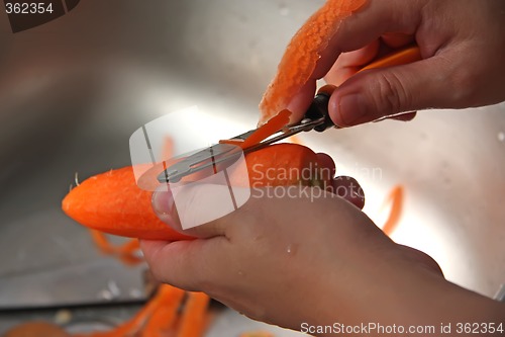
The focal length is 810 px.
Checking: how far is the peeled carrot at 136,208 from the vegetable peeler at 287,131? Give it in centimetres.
I get 9.4 centimetres.
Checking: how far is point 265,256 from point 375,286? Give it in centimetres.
I get 5.1 centimetres.
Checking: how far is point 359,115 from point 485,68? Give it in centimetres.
I get 8.5 centimetres.
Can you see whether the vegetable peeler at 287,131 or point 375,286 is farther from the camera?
The vegetable peeler at 287,131 is further.
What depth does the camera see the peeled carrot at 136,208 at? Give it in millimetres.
I'd say 451 millimetres.
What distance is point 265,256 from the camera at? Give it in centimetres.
I'd estimate 36.3 centimetres.
